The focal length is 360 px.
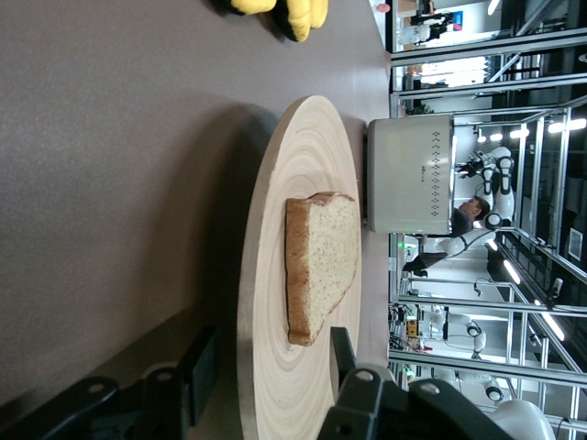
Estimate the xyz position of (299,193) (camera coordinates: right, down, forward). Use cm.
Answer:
(0.2, -2.5, 29.2)

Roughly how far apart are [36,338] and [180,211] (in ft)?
0.271

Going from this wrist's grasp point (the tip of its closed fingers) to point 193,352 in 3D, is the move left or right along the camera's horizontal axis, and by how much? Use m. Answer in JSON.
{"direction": "left", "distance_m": 0.028}

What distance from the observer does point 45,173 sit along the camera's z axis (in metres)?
0.113

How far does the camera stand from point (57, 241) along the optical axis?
116mm

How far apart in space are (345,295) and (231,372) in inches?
7.36

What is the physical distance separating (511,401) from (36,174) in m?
1.027

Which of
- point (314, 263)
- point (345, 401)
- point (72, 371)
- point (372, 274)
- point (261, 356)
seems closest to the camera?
point (345, 401)

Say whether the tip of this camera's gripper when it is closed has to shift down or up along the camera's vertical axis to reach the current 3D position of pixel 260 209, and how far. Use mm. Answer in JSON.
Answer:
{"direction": "up", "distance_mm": 69}

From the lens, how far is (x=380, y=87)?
1053 millimetres

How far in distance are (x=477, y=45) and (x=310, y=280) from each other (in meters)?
1.269

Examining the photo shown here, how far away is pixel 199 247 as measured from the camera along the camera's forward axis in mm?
194

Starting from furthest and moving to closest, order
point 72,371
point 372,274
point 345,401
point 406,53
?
1. point 406,53
2. point 372,274
3. point 72,371
4. point 345,401

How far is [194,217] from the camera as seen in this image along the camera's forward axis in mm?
189

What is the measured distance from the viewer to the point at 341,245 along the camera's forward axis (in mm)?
346

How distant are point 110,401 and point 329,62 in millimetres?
463

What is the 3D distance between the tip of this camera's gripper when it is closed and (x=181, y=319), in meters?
0.052

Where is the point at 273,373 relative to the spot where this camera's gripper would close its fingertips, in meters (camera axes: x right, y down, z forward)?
(-0.005, 0.041, 0.080)

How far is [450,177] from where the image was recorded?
0.694 metres

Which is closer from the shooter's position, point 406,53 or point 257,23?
point 257,23

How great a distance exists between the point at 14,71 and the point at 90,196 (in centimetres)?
4.3

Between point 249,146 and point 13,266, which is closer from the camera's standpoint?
point 13,266

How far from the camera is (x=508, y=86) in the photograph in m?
1.702

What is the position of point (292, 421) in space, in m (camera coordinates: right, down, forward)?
(-0.003, 0.145, 0.260)

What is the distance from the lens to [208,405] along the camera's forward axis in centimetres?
20.3

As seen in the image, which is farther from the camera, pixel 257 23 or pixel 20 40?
pixel 257 23

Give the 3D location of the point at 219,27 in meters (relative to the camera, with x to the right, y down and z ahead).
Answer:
(-0.046, -0.116, 0.209)
